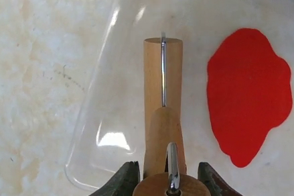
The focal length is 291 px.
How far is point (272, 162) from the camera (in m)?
0.327
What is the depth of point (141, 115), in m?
0.299
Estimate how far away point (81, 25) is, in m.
0.266
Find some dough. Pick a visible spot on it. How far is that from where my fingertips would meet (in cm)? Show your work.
Where the fingertips would meet: pixel (169, 169), depth ≈ 14.9 cm
Dough: pixel (249, 95), depth ≈ 29.6 cm
Ahead = object depth − fingertip depth = 29.6 − 14.9 = 14.7 cm
Right of the fingertips ≈ 7.8 cm
Down from the fingertips ≈ -5.6 cm
Total distance = √(ahead² + right² + down²) = √(14.7² + 7.8² + (-5.6)²) = 17.6 cm
